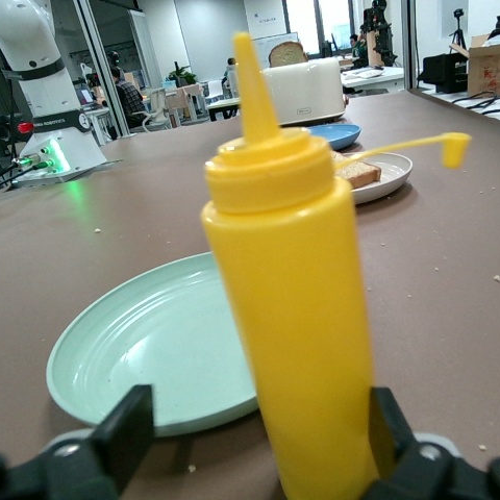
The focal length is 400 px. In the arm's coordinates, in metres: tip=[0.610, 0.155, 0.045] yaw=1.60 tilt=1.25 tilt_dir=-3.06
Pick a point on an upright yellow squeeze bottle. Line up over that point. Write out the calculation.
Upright yellow squeeze bottle: at (283, 314)
Where the gripper would land: (286, 478)
Offset right in the image ≈ 0.018 m
Offset up in the image ≈ -0.025 m (measured parallel to the ground, though from here the point appears above the landing spot)
Image right, in the arm's axes = (cos(yaw), sin(yaw)) = (cos(1.60), sin(1.60)) = (-0.029, 1.000)
Image up, in the arm's axes = (-sin(yaw), cos(yaw)) = (-1.000, -0.029)
Move = offset right × image right + offset up × image up = 0.018 × (-0.029, 1.000) + (-0.025) × (-1.000, -0.029) = (0.024, 0.019) m
Goal = tip + move = (0.610, 0.155) + (0.024, 0.019) = (0.634, 0.174) m
Length of the move = √(0.024² + 0.019²) = 0.031 m
Lined up before moving (within 0.02 m)? 0.031 ≥ 0.02, so no
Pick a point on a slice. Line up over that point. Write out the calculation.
Slice: at (356, 173)
Where the gripper would land: (286, 478)
Offset right in the image ≈ 0.100 m
Offset up in the image ≈ 0.408 m
Image right, in the arm's axes = (cos(yaw), sin(yaw)) = (cos(1.60), sin(1.60)) = (-0.029, 1.000)
Image up, in the arm's axes = (-sin(yaw), cos(yaw)) = (-1.000, -0.029)
Move = offset right × image right + offset up × image up = 0.100 × (-0.029, 1.000) + 0.408 × (-1.000, -0.029) = (-0.411, 0.088) m
Goal = tip + move = (0.610, 0.155) + (-0.411, 0.088) = (0.199, 0.243) m
Length of the move = √((-0.411)² + 0.088²) = 0.420 m
Lined up before moving (within 0.02 m)? 0.420 ≥ 0.02, so no
